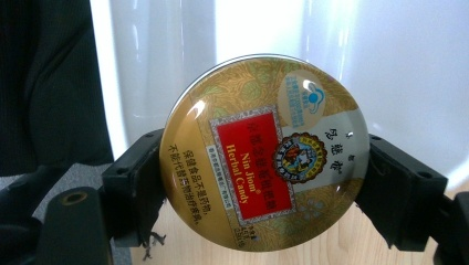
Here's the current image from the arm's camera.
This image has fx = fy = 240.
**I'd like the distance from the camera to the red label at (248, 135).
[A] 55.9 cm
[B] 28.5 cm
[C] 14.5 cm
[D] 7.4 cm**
[D] 7.4 cm

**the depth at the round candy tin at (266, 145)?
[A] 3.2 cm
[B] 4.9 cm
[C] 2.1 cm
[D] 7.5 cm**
[D] 7.5 cm

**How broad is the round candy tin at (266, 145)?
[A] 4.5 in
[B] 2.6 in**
[B] 2.6 in

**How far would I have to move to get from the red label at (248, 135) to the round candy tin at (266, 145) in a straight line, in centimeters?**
0.6 cm

